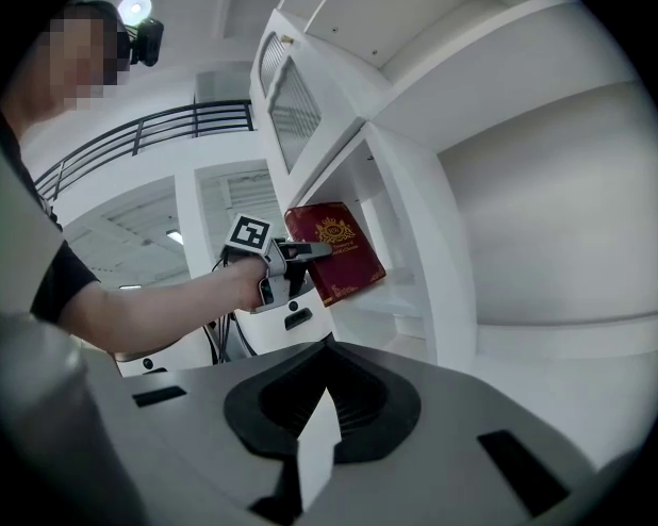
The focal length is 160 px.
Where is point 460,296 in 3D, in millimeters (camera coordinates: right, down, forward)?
(229, 59, 234)

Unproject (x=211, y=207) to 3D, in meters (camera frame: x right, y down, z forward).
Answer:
(-1.929, -0.918, 2.217)

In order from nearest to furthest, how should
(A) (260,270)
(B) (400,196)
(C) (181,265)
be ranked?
(B) (400,196) → (A) (260,270) → (C) (181,265)

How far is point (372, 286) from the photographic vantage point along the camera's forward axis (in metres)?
0.352

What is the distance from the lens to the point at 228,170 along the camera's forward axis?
58.74 inches

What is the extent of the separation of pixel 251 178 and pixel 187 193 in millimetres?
1102

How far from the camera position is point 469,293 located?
0.267 m

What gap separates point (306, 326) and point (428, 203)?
0.820 metres

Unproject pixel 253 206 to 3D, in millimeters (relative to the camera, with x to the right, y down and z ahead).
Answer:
(-1426, -1085, 2806)

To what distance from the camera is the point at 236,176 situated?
1.680m

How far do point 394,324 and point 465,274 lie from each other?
33.6 centimetres

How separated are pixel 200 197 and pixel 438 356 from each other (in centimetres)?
203.0

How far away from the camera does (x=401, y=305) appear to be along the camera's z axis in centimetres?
22.2

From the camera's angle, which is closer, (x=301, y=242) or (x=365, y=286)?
(x=301, y=242)

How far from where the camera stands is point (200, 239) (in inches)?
48.04

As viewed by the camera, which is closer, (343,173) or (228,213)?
(343,173)

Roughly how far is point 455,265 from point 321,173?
0.282 metres

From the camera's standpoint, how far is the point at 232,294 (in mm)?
218

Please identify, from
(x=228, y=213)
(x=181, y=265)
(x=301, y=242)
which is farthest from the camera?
(x=181, y=265)

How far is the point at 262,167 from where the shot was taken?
67.01 inches

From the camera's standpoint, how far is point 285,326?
78.5 centimetres

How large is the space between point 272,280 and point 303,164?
0.228m

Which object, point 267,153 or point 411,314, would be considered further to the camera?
point 267,153
